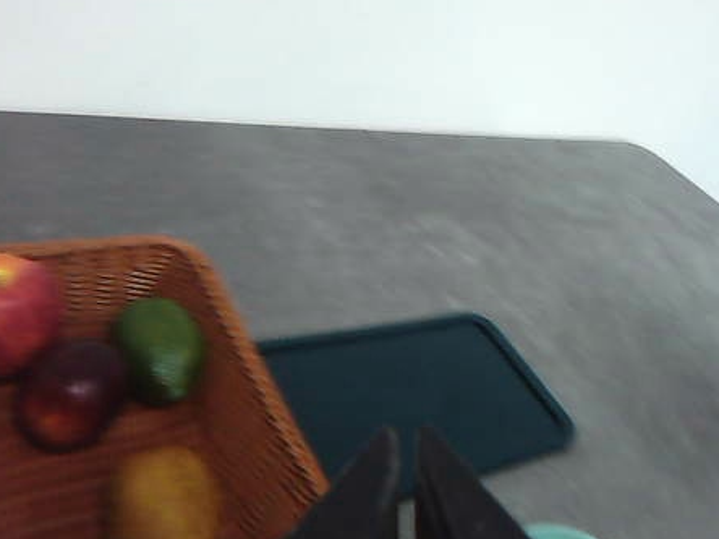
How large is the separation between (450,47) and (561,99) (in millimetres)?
236

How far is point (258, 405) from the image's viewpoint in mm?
460

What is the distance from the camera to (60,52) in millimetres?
737

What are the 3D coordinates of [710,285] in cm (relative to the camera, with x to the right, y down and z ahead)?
(43.5, 2.0, 89.1)

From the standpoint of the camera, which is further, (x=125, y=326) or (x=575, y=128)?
(x=575, y=128)

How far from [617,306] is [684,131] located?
605mm

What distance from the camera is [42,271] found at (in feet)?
1.556

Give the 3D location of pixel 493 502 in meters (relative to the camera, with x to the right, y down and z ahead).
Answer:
(0.017, 0.030, 0.094)

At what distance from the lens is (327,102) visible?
2.982 feet

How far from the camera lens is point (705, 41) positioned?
3.633 feet

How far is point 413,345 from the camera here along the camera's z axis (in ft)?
2.088

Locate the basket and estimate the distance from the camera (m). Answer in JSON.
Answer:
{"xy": [250, 416], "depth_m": 0.463}

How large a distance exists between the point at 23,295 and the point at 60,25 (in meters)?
0.371

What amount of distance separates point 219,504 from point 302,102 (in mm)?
558

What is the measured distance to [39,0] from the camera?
2.286ft

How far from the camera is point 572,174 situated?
41.09 inches

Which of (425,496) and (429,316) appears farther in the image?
(429,316)

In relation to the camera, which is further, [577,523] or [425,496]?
[577,523]
